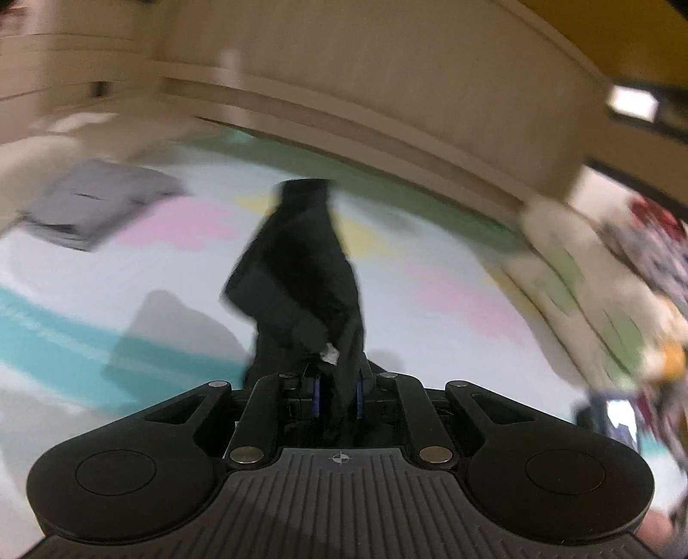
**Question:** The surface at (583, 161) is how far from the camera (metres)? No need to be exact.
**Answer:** ~1.13 m

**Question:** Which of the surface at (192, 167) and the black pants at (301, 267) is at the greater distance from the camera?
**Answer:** the surface at (192, 167)

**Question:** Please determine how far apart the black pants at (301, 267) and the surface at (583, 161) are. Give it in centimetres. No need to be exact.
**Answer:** ~160 cm

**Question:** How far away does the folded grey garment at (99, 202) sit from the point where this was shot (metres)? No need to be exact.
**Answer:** ~0.44 m

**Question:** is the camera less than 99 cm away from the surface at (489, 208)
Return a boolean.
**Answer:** false

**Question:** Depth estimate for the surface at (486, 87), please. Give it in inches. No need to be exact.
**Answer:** ~41 in

